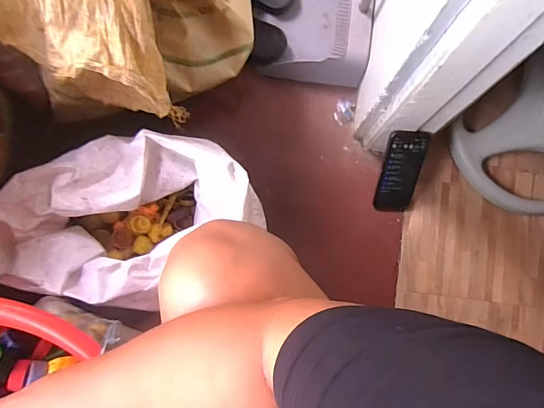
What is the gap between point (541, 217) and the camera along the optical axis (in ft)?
2.782

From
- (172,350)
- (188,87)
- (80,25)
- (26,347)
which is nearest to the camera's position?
(172,350)

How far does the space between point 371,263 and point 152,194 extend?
44.9 cm

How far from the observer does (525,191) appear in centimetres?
85.3

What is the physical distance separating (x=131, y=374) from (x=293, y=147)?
63.1 cm

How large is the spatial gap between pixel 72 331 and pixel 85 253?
0.774 feet

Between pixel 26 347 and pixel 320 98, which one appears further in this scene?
pixel 320 98

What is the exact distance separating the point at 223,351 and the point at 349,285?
0.581 metres

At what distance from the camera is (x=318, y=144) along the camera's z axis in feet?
2.758

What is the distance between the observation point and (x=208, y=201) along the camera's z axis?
0.622m

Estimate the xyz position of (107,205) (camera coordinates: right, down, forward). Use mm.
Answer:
(-233, 7, 596)

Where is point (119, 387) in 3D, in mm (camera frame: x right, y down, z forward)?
(-104, 128, 265)

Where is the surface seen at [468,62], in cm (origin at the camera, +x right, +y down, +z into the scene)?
(26.3, -18.3, 52.5)

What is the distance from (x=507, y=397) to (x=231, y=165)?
1.584ft

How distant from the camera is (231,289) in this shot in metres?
0.312

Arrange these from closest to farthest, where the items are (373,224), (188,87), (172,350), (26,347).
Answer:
(172,350) < (26,347) < (188,87) < (373,224)

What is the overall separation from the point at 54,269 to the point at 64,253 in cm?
2.7

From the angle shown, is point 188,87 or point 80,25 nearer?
point 80,25

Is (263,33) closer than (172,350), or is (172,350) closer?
(172,350)

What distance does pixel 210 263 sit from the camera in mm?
321

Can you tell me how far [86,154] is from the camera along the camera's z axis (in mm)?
632

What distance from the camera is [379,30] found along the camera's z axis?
791 mm

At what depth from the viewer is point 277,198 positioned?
0.795 metres
